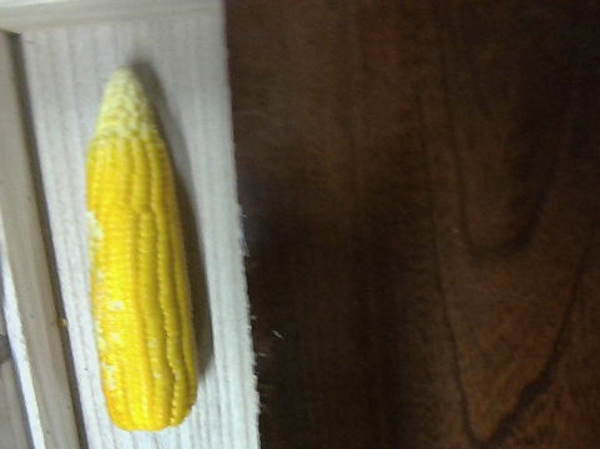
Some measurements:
### Does the corn at (140, 280) fit in 2 cm of space side to side?
No

### From the image, estimate how long the corn at (140, 280) really is. Use cm. Round it.
Approx. 18 cm

### Find the distance between the corn at (140, 280) and the camera. Use cm. Round it.
Approx. 28 cm

